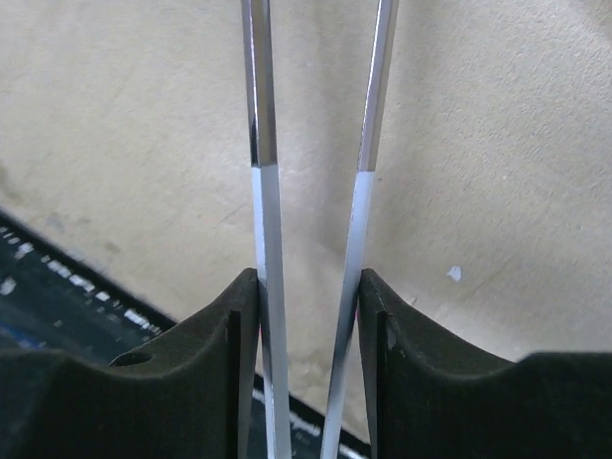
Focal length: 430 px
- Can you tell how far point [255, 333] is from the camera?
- Along the camera's viewing axis, point [255, 333] is 123 millimetres out.
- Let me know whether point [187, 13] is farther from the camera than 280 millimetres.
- No.
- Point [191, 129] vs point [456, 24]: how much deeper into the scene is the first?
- In this image, point [191, 129] is behind point [456, 24] by roughly 43 millimetres.
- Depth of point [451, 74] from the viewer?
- Seen from the camera, point [451, 74] lies at a depth of 143 millimetres.
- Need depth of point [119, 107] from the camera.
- In this image, the depth of point [119, 107] is roughly 188 millimetres.
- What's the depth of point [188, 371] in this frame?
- In this image, the depth of point [188, 371] is roughly 64 millimetres.
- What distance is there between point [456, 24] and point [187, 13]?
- The vector from point [456, 24] to point [187, 13] has a length of 100 millimetres.
